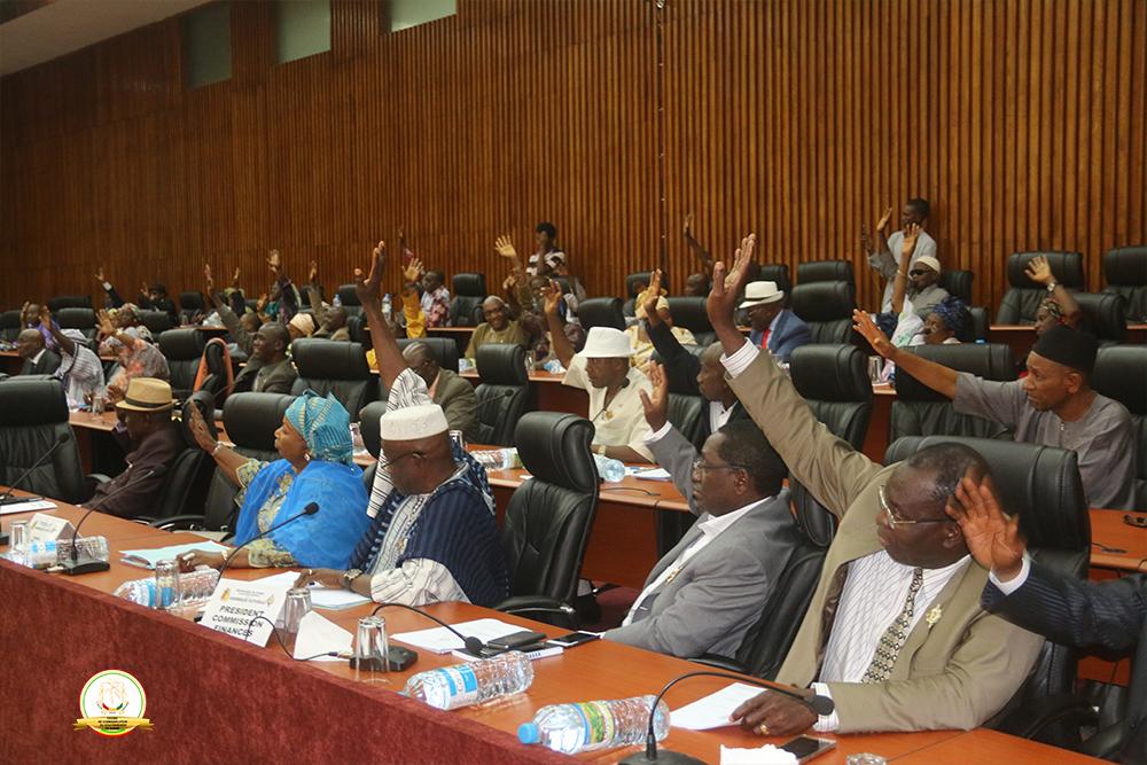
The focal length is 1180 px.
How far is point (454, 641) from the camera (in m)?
3.016
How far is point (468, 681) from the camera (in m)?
2.441
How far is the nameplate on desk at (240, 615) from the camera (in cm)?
279.7
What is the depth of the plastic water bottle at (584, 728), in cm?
216.6
